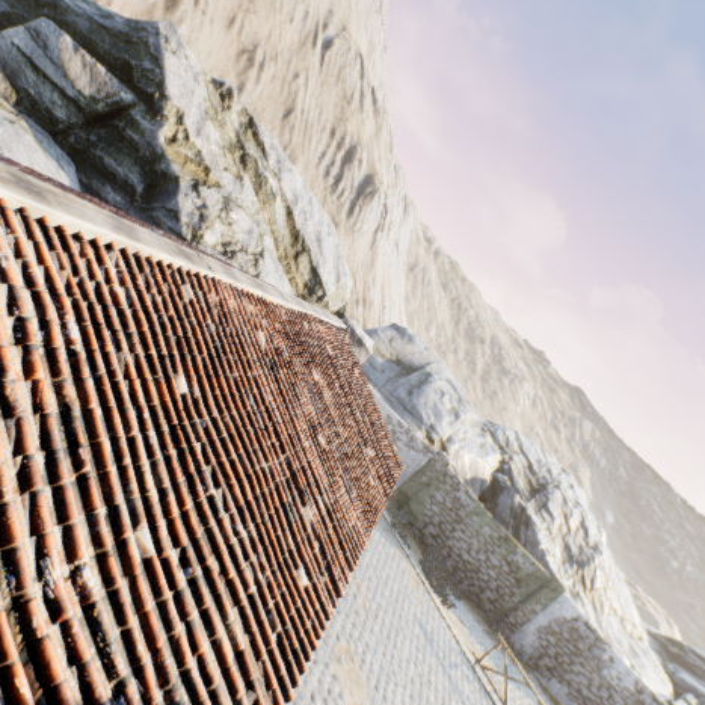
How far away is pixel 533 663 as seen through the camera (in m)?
19.4

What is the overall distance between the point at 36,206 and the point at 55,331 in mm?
1020

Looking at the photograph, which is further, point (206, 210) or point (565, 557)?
point (565, 557)

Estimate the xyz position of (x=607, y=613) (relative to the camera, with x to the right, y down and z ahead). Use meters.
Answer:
(13.68, 14.00, 26.80)

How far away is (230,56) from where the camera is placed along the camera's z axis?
116ft

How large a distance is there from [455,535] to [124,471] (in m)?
19.1

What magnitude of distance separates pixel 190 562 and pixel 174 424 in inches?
42.6

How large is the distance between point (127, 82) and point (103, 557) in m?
16.7

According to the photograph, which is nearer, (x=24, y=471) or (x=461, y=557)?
(x=24, y=471)

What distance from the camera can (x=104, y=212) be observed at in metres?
4.46

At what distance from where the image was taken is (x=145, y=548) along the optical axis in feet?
10.3

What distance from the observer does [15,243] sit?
3140 mm

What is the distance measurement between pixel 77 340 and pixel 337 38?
56.7 metres

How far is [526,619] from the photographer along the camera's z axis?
63.7 ft

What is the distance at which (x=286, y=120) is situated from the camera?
39466mm

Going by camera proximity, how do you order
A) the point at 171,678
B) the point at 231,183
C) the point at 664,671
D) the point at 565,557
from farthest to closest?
the point at 664,671, the point at 565,557, the point at 231,183, the point at 171,678

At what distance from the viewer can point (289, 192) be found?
19118 mm

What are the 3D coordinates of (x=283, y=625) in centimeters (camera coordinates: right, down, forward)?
(-63, 244, 437)

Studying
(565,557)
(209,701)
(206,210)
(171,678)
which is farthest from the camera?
(565,557)

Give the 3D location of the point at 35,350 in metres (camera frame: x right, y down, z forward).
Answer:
(-1.95, -0.01, 2.90)

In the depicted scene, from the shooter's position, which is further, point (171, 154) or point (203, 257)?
point (171, 154)

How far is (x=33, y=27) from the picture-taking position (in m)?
12.8

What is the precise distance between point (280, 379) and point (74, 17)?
1634 cm
